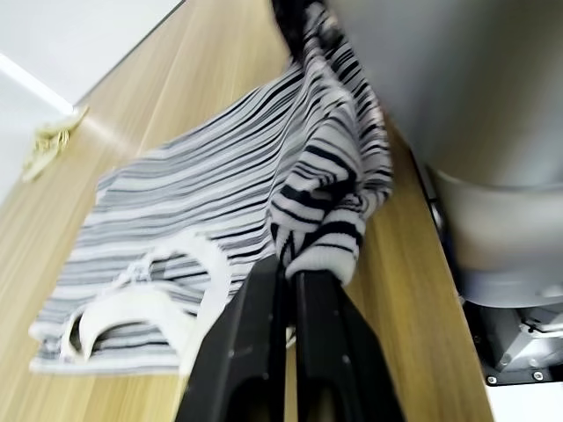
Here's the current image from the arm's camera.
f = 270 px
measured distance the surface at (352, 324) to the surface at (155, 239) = 23 cm
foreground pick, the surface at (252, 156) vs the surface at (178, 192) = the surface at (252, 156)
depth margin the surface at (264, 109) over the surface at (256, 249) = 8 cm
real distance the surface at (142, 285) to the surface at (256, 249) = 10 cm
